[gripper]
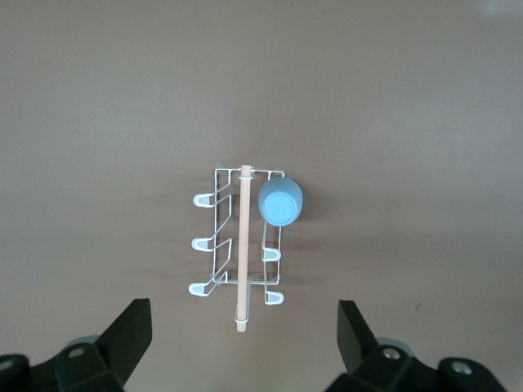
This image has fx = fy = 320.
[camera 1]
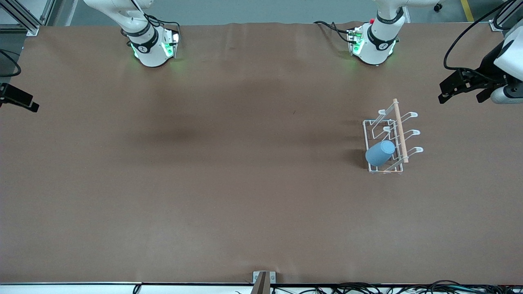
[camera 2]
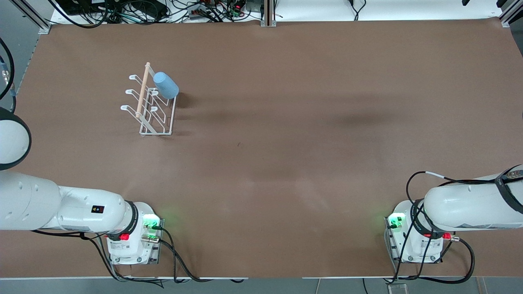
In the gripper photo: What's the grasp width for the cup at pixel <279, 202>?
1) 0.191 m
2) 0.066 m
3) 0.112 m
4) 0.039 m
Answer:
2)
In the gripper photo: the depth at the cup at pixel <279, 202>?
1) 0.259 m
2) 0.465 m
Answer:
2)
